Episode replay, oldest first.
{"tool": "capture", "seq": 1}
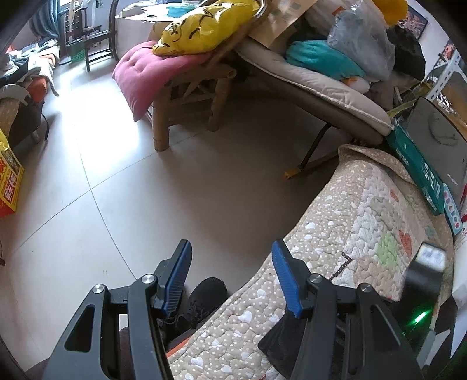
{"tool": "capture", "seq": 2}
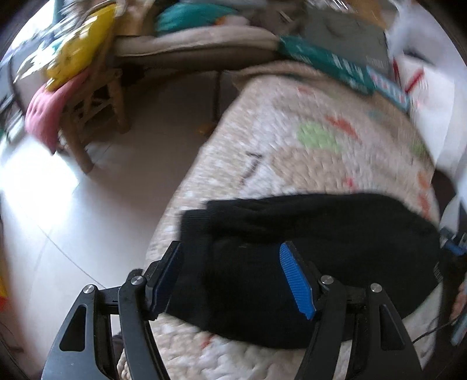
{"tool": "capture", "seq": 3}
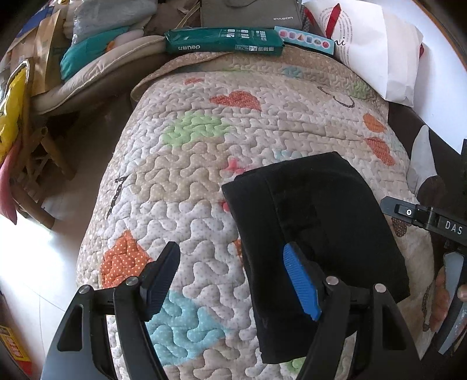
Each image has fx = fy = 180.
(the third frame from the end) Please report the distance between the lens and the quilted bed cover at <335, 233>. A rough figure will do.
25cm
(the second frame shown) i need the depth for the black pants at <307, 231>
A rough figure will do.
17cm
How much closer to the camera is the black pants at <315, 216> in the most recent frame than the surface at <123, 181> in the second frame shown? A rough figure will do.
40cm
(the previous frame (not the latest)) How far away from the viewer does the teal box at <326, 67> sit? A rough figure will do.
36cm
